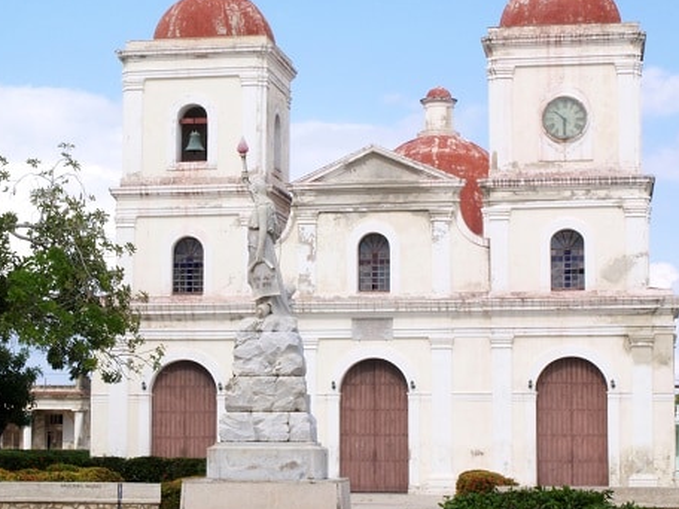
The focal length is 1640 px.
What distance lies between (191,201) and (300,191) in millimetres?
2757

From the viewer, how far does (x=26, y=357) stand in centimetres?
4663

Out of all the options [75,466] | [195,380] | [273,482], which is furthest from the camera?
[195,380]

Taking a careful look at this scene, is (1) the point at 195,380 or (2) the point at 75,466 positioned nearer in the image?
(2) the point at 75,466

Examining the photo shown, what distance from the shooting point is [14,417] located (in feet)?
159

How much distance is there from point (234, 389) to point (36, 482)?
9.32 metres

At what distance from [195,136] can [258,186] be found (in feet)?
66.1

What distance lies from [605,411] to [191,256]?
10.6m

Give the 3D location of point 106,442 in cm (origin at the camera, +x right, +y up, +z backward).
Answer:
(-561, -454, -3944)

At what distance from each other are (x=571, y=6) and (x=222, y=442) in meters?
22.3

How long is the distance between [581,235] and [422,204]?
12.5ft

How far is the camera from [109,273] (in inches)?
1466

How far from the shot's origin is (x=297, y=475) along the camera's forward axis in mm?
18996

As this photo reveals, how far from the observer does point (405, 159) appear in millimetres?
38674

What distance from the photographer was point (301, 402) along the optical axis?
19.5m

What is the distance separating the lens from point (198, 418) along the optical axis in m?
39.4

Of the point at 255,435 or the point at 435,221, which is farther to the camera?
the point at 435,221

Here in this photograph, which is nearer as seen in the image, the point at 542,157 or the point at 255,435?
the point at 255,435

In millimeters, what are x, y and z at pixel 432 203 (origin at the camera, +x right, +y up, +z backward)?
(2199, 1215, -38784)

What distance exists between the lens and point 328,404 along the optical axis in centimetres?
3868

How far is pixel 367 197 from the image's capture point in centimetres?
3898

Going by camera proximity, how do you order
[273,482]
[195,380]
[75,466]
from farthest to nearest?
[195,380] → [75,466] → [273,482]

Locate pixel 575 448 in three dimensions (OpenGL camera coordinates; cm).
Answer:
(541, -445, -3769)
